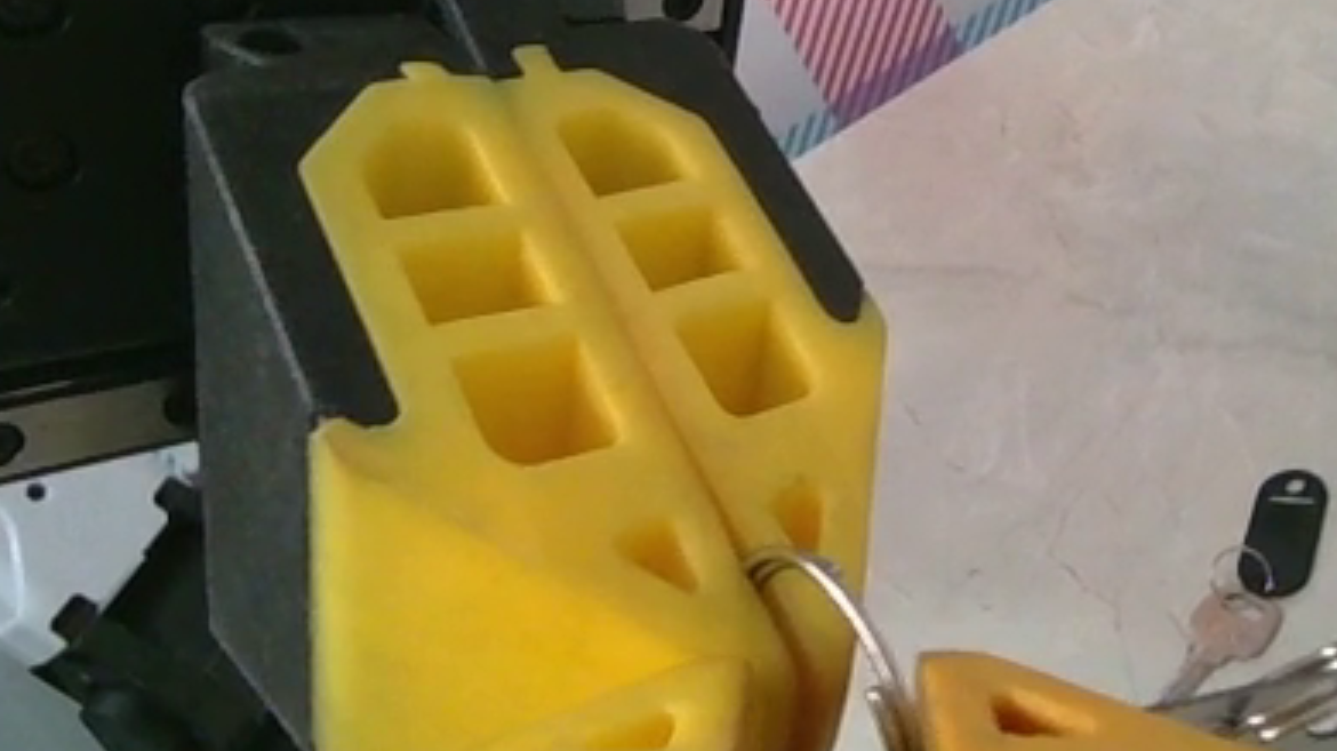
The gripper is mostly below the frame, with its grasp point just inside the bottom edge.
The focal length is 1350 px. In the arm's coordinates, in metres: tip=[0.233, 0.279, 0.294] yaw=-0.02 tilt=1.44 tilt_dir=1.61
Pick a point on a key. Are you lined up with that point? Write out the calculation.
Key: at (1263, 557)
Where the gripper would land if lowered vertically: (831, 732)
Offset right in the picture ≈ 0.026 m
Offset up in the picture ≈ 0.230 m
Picture right, in the arm's axes = (cos(yaw), sin(yaw)) = (cos(-0.02), sin(-0.02)) = (1.000, -0.020)
Picture up, in the arm's axes = (-sin(yaw), cos(yaw)) = (0.020, 1.000)
Move = offset right × picture right + offset up × picture up = 0.026 × (1.000, -0.020) + 0.230 × (0.020, 1.000) = (0.031, 0.229) m
New position = tip + move = (0.233, 0.279) + (0.031, 0.229) = (0.264, 0.508) m
Length of the move = √(0.031² + 0.229²) = 0.231 m
Lined up (within 0.02 m)? 0.231 ≥ 0.02, so no
